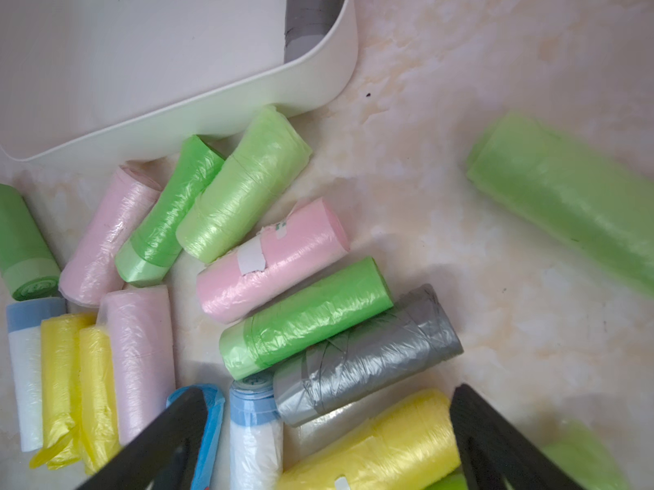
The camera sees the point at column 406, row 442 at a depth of 187 mm.
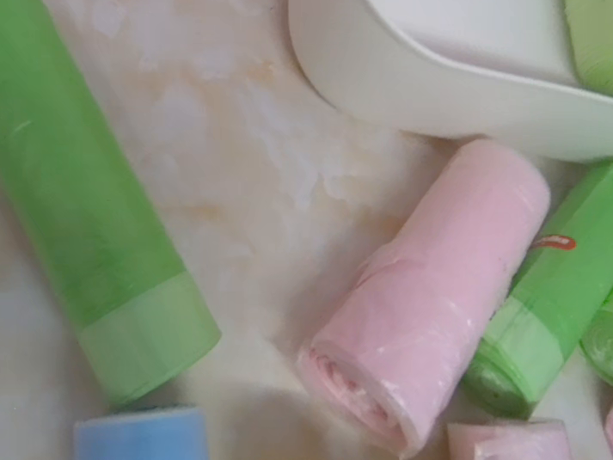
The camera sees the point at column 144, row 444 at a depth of 181 mm.
